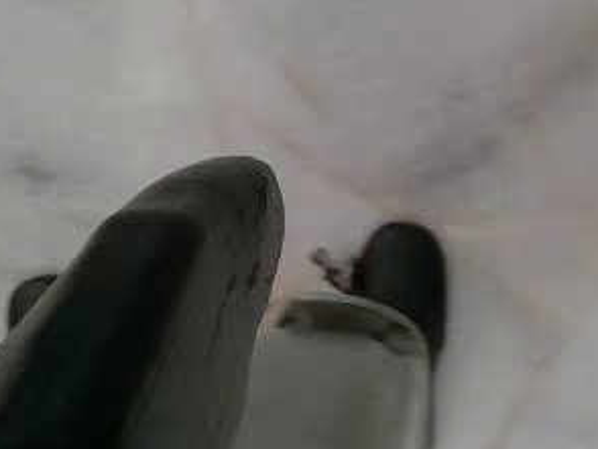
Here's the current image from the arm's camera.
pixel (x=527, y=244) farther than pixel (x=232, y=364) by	53.4 centimeters.
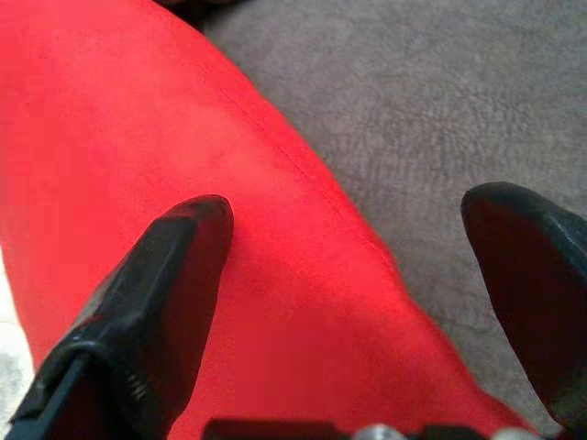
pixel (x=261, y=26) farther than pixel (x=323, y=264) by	11.0 centimeters.
